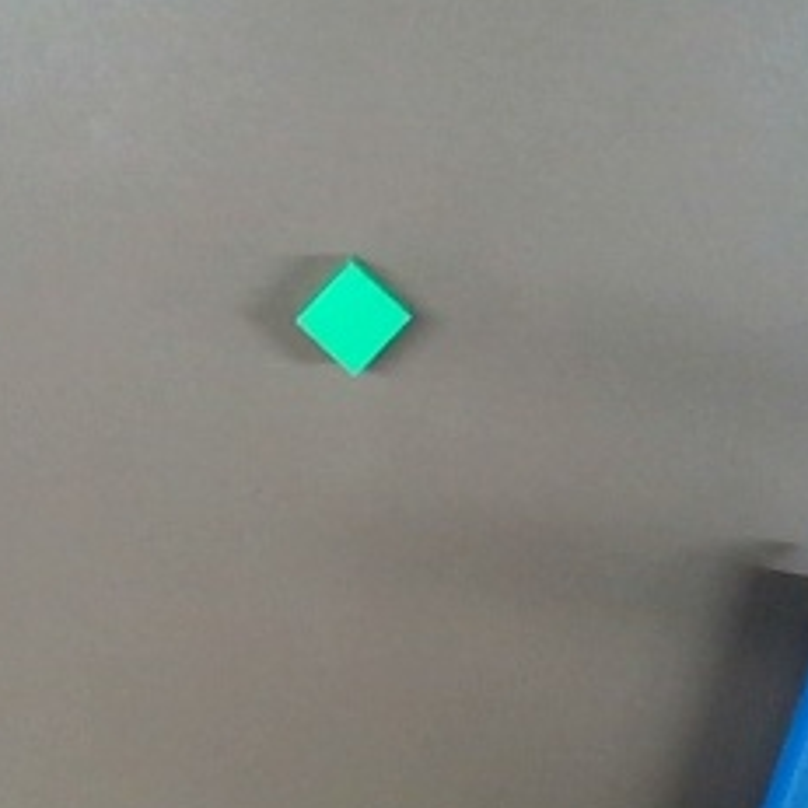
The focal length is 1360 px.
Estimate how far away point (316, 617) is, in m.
0.63
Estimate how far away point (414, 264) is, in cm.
59.6
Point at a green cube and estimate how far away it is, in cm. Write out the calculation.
Location: (355, 313)
Edges: (321, 286), (383, 348)
Size in pixels = √((383 − 321)² + (348 − 286)²) = 88 px
Actual size ≈ 3.7 cm
Distance = focal length × actual size / size in pixels = 1360 × 3.7 / 88 = 57.2 cm
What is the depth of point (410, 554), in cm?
61.9
